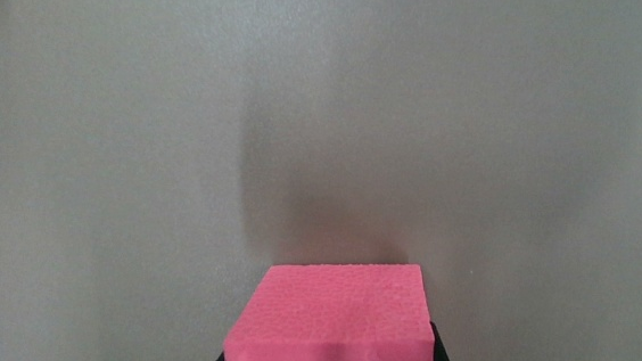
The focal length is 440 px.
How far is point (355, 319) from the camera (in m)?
0.137
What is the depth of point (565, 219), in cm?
17.6
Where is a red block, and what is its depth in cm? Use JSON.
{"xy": [330, 342], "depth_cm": 12.4}
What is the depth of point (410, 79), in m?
0.165
